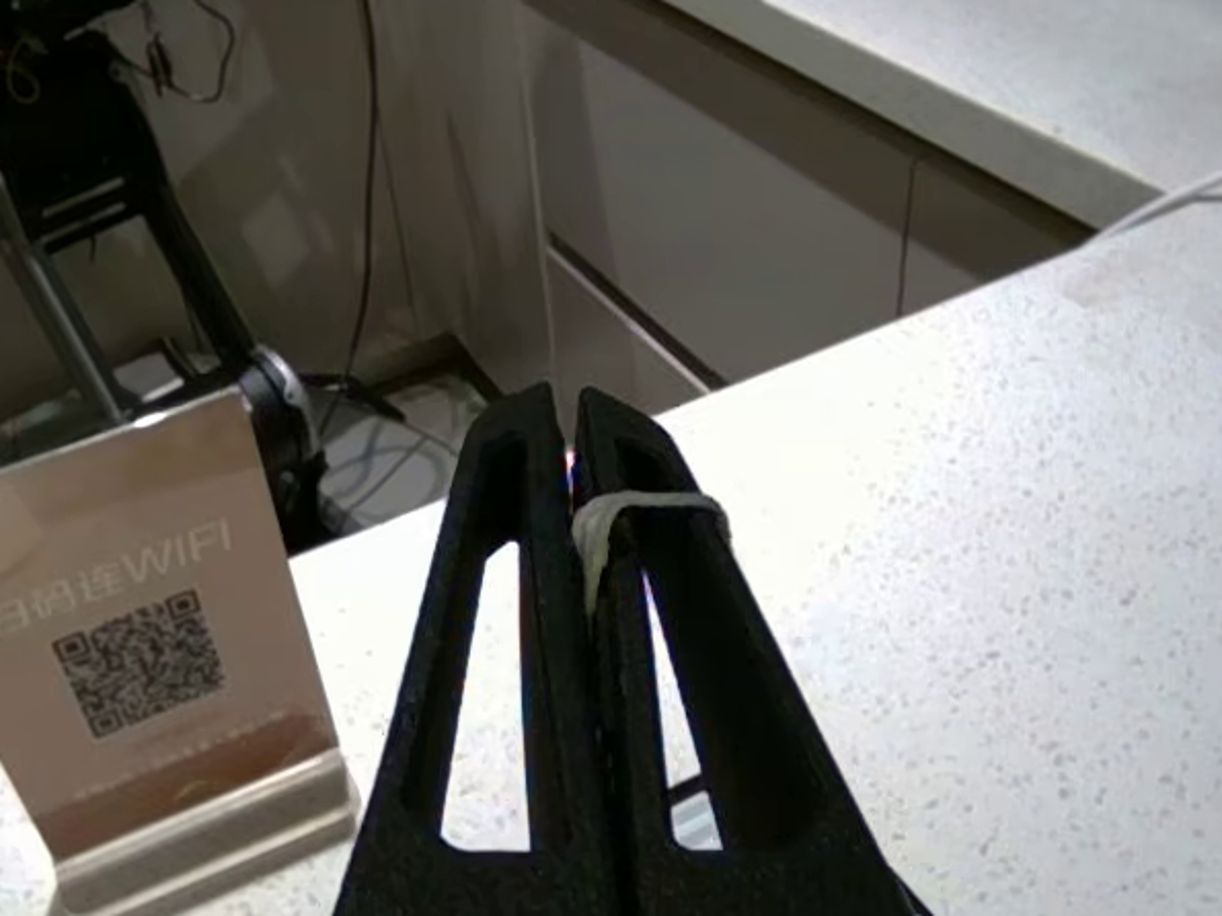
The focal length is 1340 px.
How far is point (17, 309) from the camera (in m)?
1.65
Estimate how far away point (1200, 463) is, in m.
0.52
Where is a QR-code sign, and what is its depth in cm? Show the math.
Location: (144, 660)
Endpoints: (72, 691), (210, 639)
Size in pixels = √((210 - 72)² + (691 - 639)²) = 147 px
Actual size ≈ 4.4 cm
Distance = focal length · actual size / size in pixels = 1340 · 4.4 / 147 = 40.1 cm
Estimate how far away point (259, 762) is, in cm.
45.0
